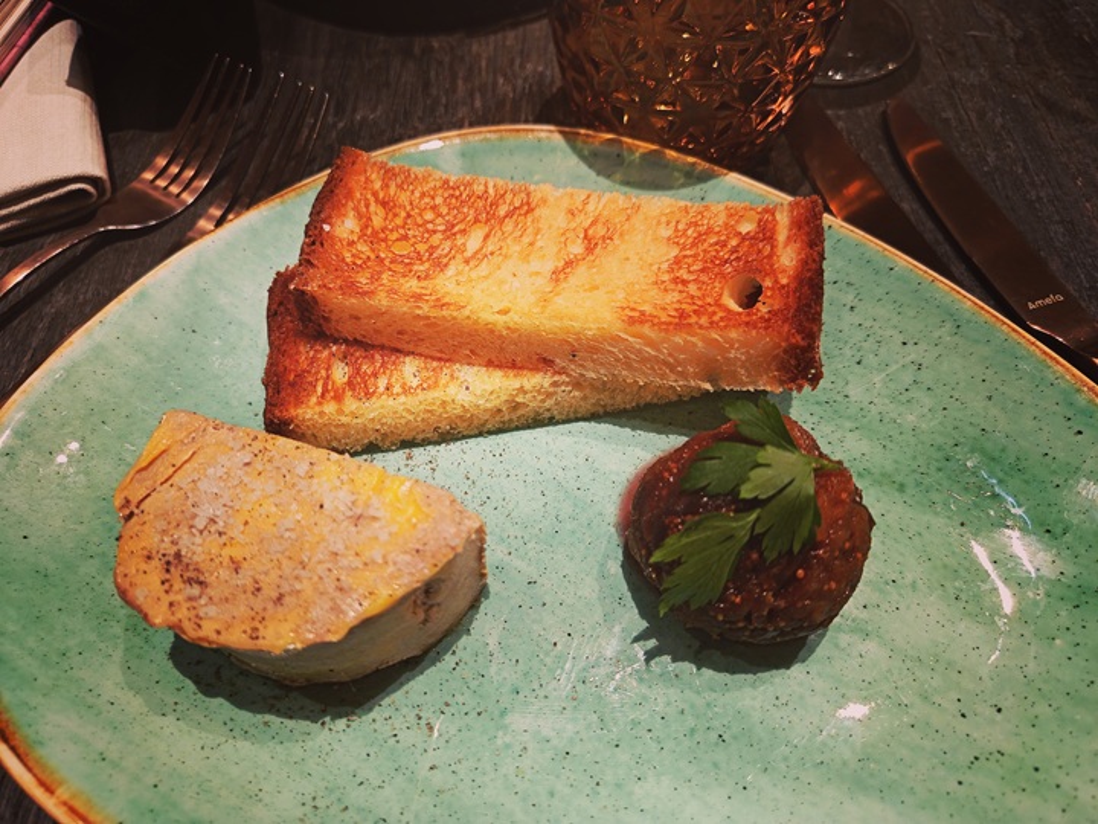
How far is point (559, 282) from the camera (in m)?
0.165
